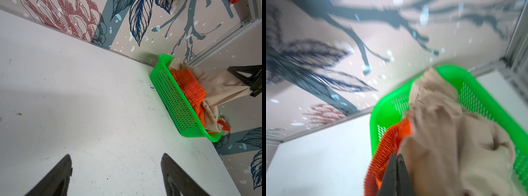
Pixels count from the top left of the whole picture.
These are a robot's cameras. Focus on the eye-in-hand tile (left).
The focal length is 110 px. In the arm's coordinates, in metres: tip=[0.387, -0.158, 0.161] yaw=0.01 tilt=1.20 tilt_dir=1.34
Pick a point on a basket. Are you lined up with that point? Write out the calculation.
Basket: at (171, 100)
Where the gripper would land if lowered vertically: (69, 174)
Gap right in the image ~ 0.331 m
Gap up in the image ~ 0.242 m
Image right, in the arm's axes = (cos(yaw), sin(yaw)) = (cos(0.01), sin(0.01)) = (1.000, 0.010)
Image up, in the arm's axes = (-sin(yaw), cos(yaw)) = (-0.010, 1.000)
Move = gap right * image right + gap up * image up = 0.331 * (1.000, 0.010) + 0.242 * (-0.010, 1.000) = (0.329, 0.245) m
Target = tip + move = (0.387, -0.158) + (0.329, 0.245) = (0.716, 0.087) m
Length of the move = sqrt(0.329**2 + 0.245**2) = 0.410 m
Lined up (within 0.02 m)? 0.410 >= 0.02, so no
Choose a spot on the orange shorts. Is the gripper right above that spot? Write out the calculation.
Orange shorts: at (187, 81)
Where the gripper would land if lowered vertically: (69, 174)
Gap right in the image ~ 0.328 m
Gap up in the image ~ 0.271 m
Image right, in the arm's axes = (cos(yaw), sin(yaw)) = (cos(0.01), sin(0.01)) = (1.000, 0.010)
Image up, in the arm's axes = (-sin(yaw), cos(yaw)) = (-0.010, 1.000)
Move = gap right * image right + gap up * image up = 0.328 * (1.000, 0.010) + 0.271 * (-0.010, 1.000) = (0.325, 0.274) m
Target = tip + move = (0.387, -0.158) + (0.325, 0.274) = (0.712, 0.116) m
Length of the move = sqrt(0.325**2 + 0.274**2) = 0.425 m
Lined up (within 0.02 m)? 0.425 >= 0.02, so no
